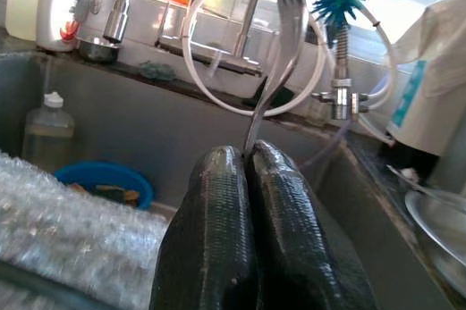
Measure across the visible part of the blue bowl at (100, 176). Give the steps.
Actual size: about 15.2 cm
Opposite edges: (68, 166), (153, 194)
Size in the image = sqrt((153 - 68)^2 + (194 - 166)^2) = 89 px
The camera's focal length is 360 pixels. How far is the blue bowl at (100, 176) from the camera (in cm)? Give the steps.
Depth = focal length * actual size / size in the image = 360 * 15.2 / 89 = 61.5 cm
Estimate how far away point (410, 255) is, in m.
0.28
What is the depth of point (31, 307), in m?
0.13
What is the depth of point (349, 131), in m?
0.58
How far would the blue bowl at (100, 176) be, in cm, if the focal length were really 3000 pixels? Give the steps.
Depth = focal length * actual size / size in the image = 3000 * 15.2 / 89 = 512.4 cm
